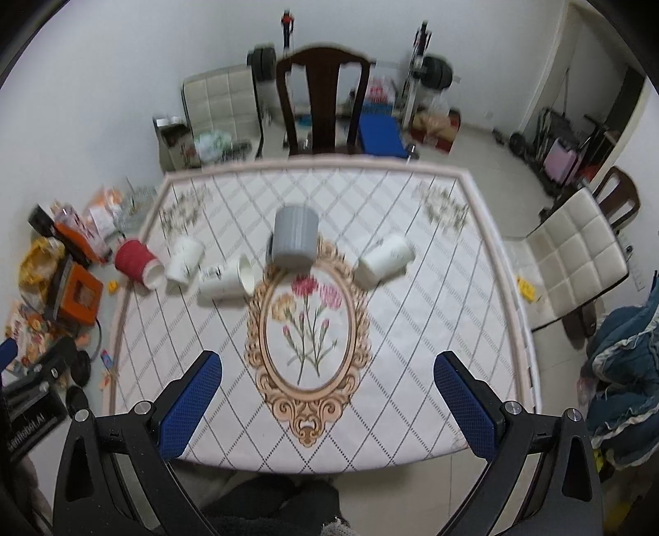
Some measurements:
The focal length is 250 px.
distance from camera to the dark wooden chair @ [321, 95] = 94.9 cm.
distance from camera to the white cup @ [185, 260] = 44.3 cm.
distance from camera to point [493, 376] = 39.4 cm.
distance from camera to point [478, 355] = 41.5 cm.
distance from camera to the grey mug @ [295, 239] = 42.9 cm.
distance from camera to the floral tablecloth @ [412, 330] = 44.0 cm.
